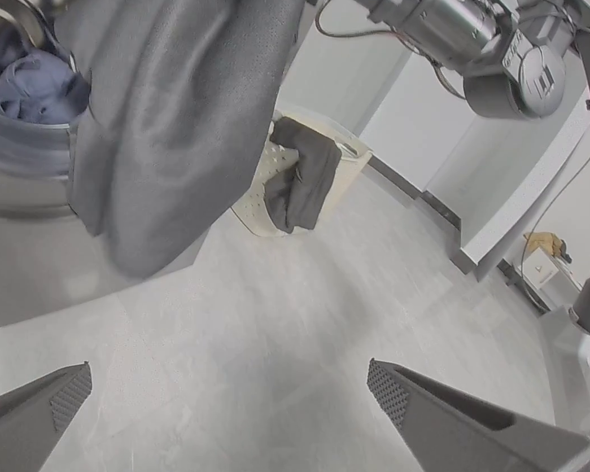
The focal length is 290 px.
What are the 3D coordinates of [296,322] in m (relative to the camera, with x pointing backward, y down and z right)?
(-0.699, 0.206, 0.007)

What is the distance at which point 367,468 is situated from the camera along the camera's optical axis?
1.672 ft

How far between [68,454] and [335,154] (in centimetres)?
79.9

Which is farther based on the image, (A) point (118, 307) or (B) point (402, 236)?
(B) point (402, 236)

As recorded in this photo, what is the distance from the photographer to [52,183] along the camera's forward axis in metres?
0.252

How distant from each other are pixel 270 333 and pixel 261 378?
111mm

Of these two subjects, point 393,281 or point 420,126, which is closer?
point 393,281

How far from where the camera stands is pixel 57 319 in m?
0.374

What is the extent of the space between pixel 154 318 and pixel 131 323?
0.046 m

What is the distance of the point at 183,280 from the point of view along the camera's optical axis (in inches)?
23.48

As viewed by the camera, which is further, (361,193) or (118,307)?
(361,193)

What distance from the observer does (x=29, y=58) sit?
241 mm

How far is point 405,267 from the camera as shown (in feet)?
4.333

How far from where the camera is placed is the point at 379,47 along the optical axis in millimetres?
1740

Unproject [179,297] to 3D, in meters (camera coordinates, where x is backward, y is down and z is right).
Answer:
(-0.559, 0.129, -0.230)

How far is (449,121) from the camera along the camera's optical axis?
2192mm

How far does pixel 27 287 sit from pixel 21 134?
0.225 metres
